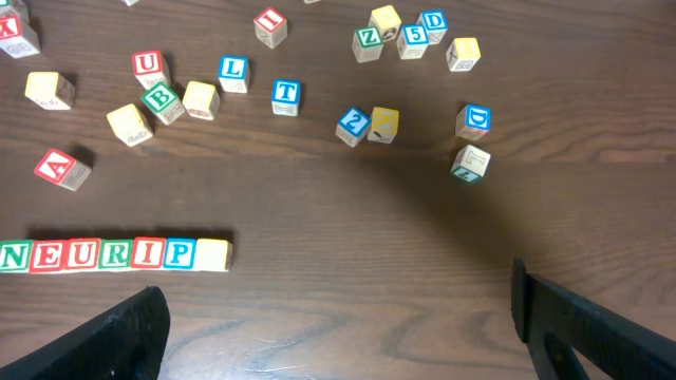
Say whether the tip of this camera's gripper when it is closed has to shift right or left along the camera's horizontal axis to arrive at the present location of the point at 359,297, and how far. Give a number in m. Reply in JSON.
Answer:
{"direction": "right", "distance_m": 0.027}

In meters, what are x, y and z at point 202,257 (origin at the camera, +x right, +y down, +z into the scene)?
(-0.131, 0.068, 0.339)

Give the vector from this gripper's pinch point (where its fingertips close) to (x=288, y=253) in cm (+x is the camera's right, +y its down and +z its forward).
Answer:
(-5.0, 3.7, 28.3)

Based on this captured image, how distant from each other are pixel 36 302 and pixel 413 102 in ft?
1.549

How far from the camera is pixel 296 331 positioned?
0.358m

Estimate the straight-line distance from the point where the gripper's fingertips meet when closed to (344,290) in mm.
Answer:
289

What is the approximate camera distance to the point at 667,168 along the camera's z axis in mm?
457

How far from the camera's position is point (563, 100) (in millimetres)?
470

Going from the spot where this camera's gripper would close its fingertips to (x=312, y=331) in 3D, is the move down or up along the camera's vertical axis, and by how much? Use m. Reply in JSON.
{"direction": "down", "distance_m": 0.116}

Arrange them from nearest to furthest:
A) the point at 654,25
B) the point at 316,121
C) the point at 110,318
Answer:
the point at 110,318, the point at 316,121, the point at 654,25

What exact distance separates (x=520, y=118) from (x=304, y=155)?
0.292 meters

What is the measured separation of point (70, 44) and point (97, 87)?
7.1 centimetres

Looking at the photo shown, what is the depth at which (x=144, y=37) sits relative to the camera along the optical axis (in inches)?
17.04

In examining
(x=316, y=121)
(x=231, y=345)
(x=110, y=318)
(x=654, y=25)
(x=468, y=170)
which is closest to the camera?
(x=110, y=318)

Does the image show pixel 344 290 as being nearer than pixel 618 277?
Yes

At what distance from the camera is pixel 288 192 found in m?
0.397

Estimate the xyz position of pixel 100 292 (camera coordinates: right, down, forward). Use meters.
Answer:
(-0.240, 0.107, 0.349)

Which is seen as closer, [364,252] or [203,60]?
[364,252]

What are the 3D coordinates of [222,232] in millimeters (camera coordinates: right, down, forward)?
(-123, 49, 377)

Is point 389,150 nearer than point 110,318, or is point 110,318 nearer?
point 110,318

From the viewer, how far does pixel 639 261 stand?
1.371ft

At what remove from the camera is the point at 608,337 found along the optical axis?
65 mm

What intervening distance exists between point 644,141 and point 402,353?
1.436 ft

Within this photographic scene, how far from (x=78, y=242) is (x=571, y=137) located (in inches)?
23.35

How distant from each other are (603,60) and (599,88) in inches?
1.97

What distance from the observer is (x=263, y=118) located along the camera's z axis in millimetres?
418

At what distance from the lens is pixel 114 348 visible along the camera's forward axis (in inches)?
2.67
